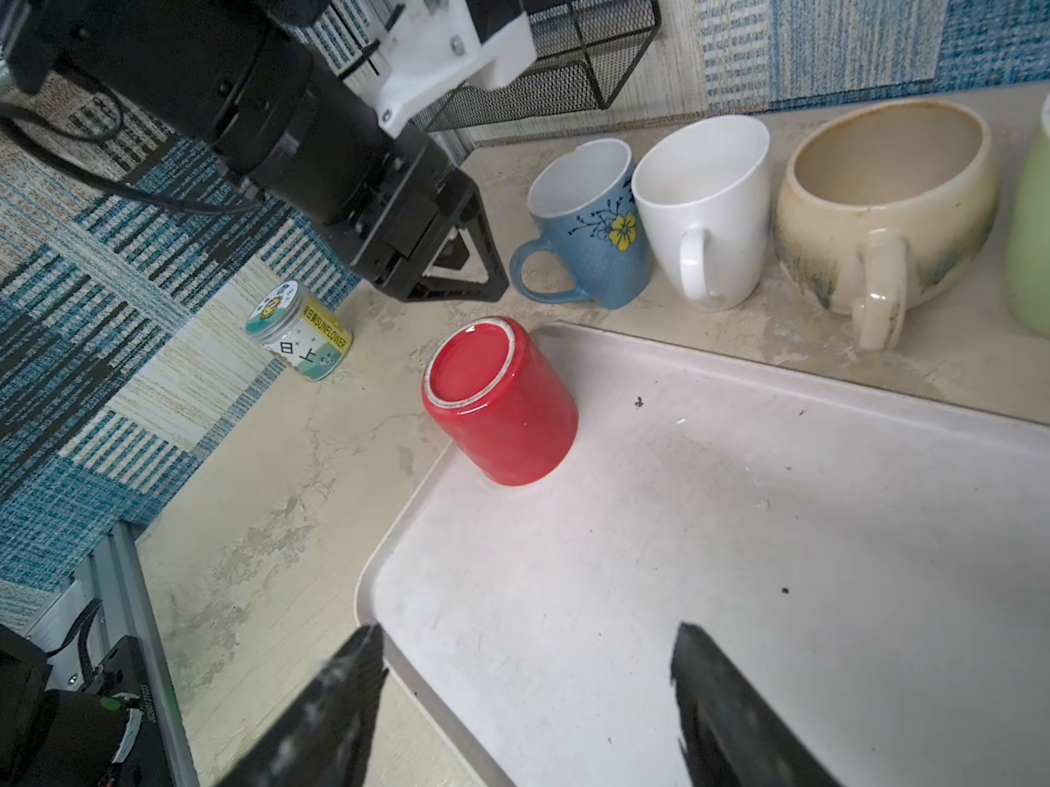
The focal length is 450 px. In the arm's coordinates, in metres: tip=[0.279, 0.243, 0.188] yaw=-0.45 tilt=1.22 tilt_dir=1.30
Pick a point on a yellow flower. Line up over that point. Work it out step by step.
Yellow flower: at (622, 233)
Where the gripper would land: (690, 752)
Gap right in the picture ≈ 0.027 m (measured in the arm's xy plane; from this camera angle, the point appears left of the landing spot)
Gap up in the picture ≈ 0.282 m
Picture right, in the arm's axes = (cos(yaw), sin(yaw)) = (cos(-0.45), sin(-0.45)) = (0.900, -0.435)
Picture up, in the arm's axes = (-sin(yaw), cos(yaw)) = (0.435, 0.900)
Move = gap right * picture right + gap up * picture up = 0.027 * (0.900, -0.435) + 0.282 * (0.435, 0.900) = (0.147, 0.242) m
Target = tip + move = (0.279, 0.243) + (0.147, 0.242) = (0.426, 0.485) m
Distance to move = sqrt(0.147^2 + 0.242^2) = 0.283 m
Lined up before the move (within 0.02 m)? 0.283 >= 0.02, so no
